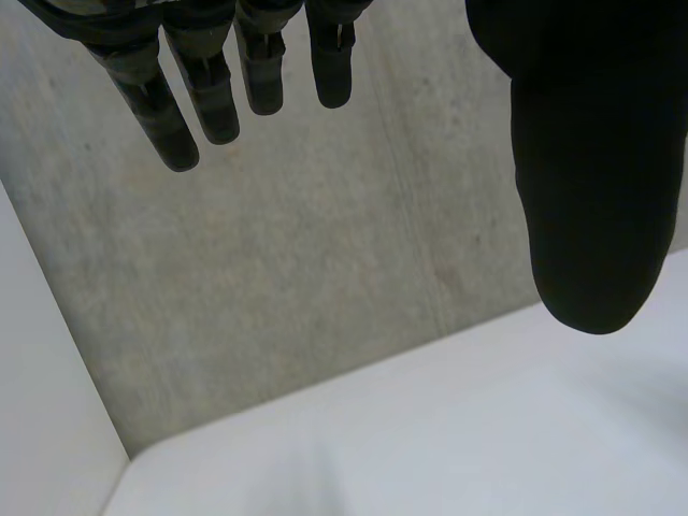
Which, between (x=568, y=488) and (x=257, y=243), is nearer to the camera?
(x=568, y=488)

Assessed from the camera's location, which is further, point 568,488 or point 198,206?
point 198,206

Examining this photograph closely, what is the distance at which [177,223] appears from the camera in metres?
0.65

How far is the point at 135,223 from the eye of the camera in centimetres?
63.9

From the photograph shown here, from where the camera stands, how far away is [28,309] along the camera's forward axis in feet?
1.85

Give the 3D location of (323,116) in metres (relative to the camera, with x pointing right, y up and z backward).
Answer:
(-0.034, 0.227, -0.660)

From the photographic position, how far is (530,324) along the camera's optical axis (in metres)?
0.70

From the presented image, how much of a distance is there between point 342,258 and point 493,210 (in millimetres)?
279

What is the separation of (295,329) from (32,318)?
0.37m

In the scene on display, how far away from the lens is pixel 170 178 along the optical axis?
0.64 metres

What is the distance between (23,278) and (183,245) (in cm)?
21.3

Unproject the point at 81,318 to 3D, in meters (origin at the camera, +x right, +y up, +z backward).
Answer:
(-0.408, -0.089, -0.648)

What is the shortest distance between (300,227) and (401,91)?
271 millimetres

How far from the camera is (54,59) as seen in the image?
587 millimetres

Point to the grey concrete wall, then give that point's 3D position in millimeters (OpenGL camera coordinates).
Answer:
(301, 248), at (-71, 21, -688)

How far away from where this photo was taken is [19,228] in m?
0.60

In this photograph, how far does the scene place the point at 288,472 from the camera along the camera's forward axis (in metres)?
0.52

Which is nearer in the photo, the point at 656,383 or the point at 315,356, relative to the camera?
the point at 656,383
